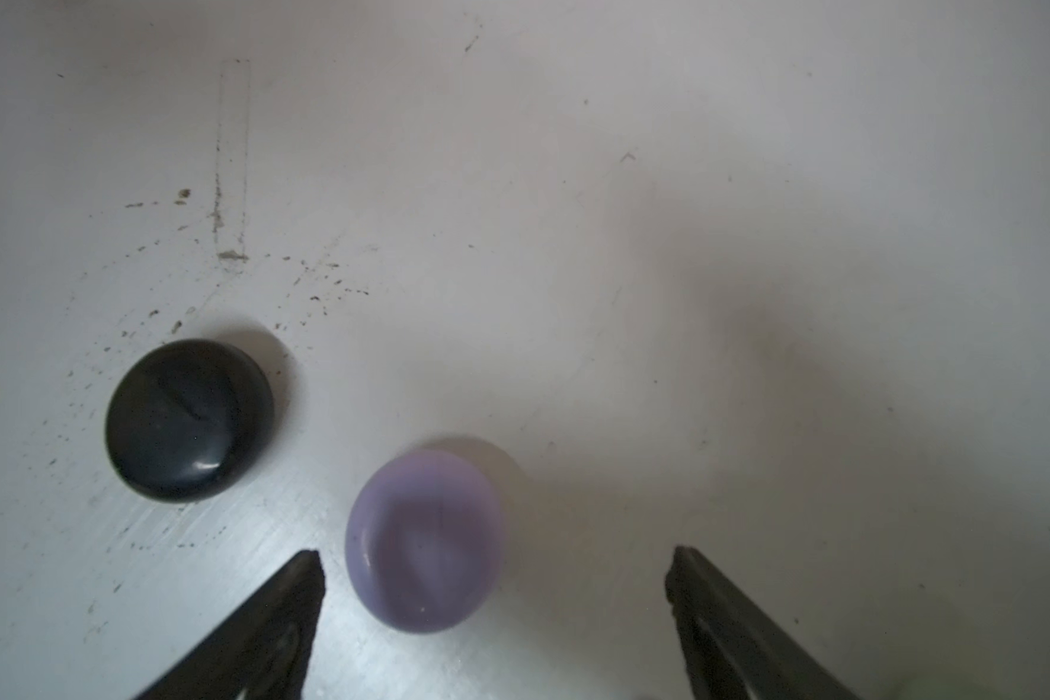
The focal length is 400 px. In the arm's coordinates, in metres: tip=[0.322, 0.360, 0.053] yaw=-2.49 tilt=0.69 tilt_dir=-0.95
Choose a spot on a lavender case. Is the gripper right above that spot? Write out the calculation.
Lavender case: pixel (423, 541)
Spot straight below the gripper: (489, 545)
Offset right in the image ≈ -0.019 m
Offset up in the image ≈ 0.002 m
Image right, in the arm's axes = (cos(yaw), sin(yaw)) = (cos(-2.49), sin(-2.49)) = (-0.795, -0.606)
Image up, in the arm's axes = (-sin(yaw), cos(yaw)) = (0.606, -0.795)
Move = offset right × image right + offset up × image up = -0.019 × (-0.795, -0.606) + 0.002 × (0.606, -0.795) = (0.016, 0.010) m
Goal = tip + move = (0.322, 0.360) + (0.016, 0.010) = (0.338, 0.370) m
Distance to move = √(0.016² + 0.010²) = 0.019 m
Lined up (within 0.02 m)? 0.019 < 0.02, so yes
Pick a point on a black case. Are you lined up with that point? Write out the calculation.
Black case: pixel (189, 418)
Spot straight below the gripper: (489, 545)
Offset right in the image ≈ -0.093 m
Offset up in the image ≈ 0.035 m
Image right, in the arm's axes = (cos(yaw), sin(yaw)) = (cos(-2.49), sin(-2.49)) = (-0.795, -0.606)
Image up, in the arm's axes = (-sin(yaw), cos(yaw)) = (0.606, -0.795)
Move = offset right × image right + offset up × image up = -0.093 × (-0.795, -0.606) + 0.035 × (0.606, -0.795) = (0.095, 0.029) m
Goal = tip + move = (0.322, 0.360) + (0.095, 0.029) = (0.417, 0.389) m
Distance to move = √(0.095² + 0.029²) = 0.099 m
Lined up (within 0.02 m)? 0.099 ≥ 0.02, so no
